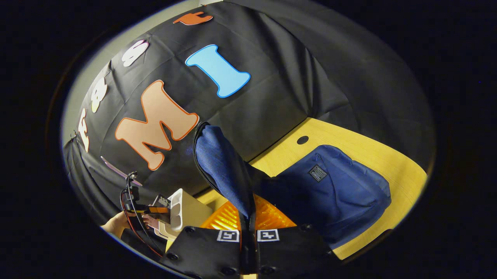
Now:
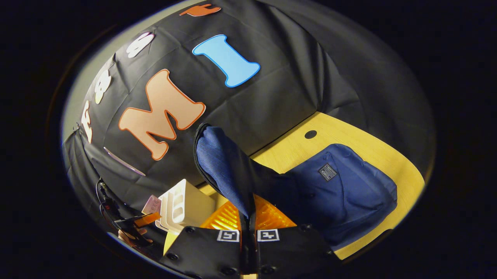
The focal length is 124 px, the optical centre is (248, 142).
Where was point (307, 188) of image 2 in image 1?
[301, 192]
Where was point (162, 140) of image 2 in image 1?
[157, 150]
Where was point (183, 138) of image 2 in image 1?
[178, 148]
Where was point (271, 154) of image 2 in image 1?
[265, 161]
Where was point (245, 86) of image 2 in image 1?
[237, 96]
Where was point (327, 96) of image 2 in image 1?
[317, 101]
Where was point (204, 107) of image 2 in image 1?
[197, 117]
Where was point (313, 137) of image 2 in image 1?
[305, 143]
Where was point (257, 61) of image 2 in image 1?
[247, 70]
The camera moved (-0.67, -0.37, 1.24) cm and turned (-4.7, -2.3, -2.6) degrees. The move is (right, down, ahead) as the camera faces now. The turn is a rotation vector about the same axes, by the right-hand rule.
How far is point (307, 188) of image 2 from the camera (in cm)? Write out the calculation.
Same point in image 1: (301, 192)
Lens distortion: too large to triangulate
Depth ≈ 26.7 cm
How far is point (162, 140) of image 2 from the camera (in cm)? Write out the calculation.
Same point in image 1: (157, 150)
Lens distortion: too large to triangulate
Depth ≈ 45.2 cm
